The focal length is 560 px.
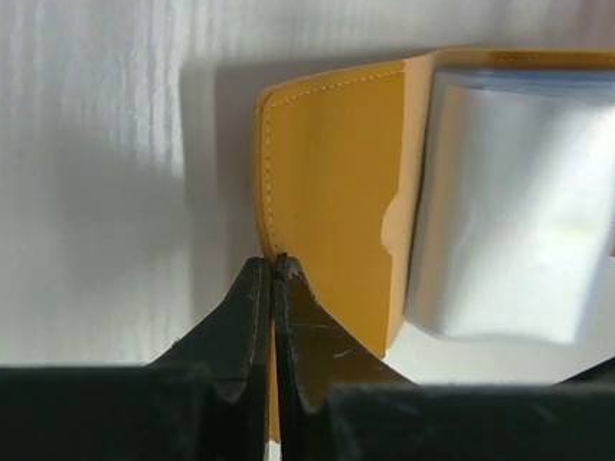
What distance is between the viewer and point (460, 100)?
171 millimetres

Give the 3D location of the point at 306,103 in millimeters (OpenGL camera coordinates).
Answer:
(0, 31, -136)

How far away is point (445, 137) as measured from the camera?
178 mm

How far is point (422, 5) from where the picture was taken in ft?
0.553

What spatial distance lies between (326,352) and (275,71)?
8.8cm

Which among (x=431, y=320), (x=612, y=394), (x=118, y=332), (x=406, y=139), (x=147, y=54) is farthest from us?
(x=431, y=320)

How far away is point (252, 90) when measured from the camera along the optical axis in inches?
5.77

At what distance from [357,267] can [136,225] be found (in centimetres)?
6.9

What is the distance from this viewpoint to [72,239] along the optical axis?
13.4cm

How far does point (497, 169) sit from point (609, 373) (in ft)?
0.912

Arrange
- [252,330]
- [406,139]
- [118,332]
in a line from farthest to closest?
[406,139], [118,332], [252,330]

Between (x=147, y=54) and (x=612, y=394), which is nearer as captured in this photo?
(x=612, y=394)

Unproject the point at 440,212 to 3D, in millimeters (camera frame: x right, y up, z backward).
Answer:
(43, 6, -188)

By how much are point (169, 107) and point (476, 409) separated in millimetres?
117

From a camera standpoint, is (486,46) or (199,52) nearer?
(199,52)

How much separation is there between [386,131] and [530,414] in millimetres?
136

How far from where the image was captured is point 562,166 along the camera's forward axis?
17.2 centimetres

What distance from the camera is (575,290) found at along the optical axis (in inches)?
7.57

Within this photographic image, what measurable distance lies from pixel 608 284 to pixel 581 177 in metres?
0.188

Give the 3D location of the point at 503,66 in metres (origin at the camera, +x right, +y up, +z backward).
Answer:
(0.062, 0.052, -0.181)

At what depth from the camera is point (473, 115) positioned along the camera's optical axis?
6.73 inches

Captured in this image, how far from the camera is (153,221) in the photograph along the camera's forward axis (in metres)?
0.145

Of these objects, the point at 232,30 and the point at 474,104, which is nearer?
the point at 232,30
